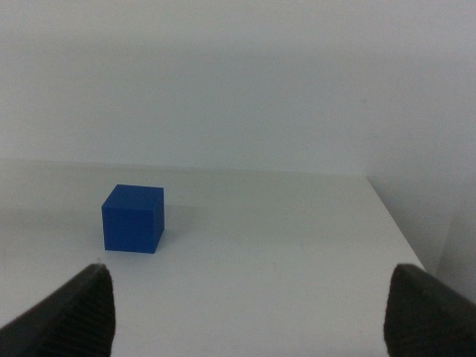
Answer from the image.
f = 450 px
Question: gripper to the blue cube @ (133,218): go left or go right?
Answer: Left.

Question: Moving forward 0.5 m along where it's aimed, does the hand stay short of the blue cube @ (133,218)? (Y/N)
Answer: N.

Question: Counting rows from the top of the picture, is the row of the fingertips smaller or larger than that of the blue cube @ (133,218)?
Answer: Larger.

